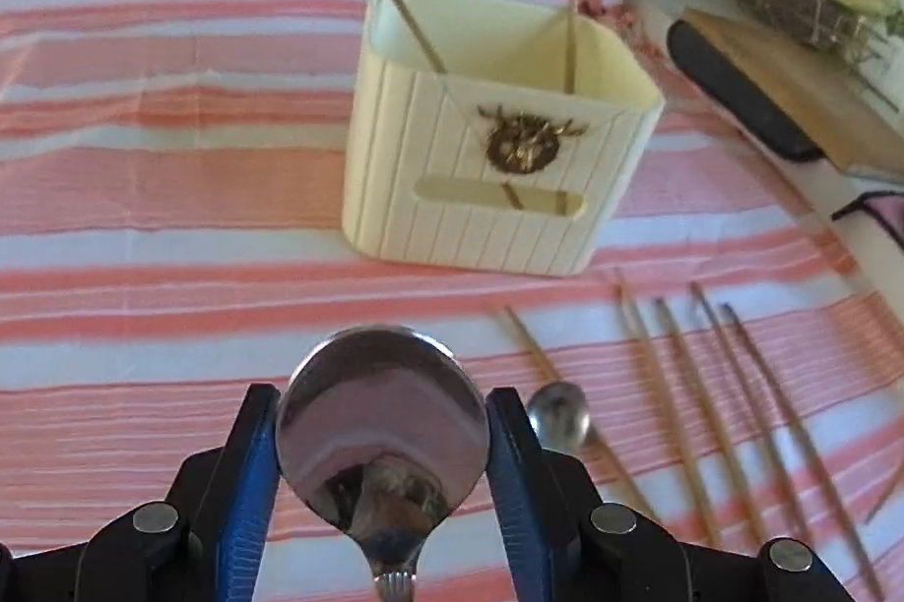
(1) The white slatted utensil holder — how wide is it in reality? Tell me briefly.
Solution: I'd estimate 15.3 centimeters.
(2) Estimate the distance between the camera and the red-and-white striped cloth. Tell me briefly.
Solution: It's roughly 32.8 centimeters from the lens.
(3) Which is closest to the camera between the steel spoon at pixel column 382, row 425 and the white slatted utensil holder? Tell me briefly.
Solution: The steel spoon is nearer the lens.
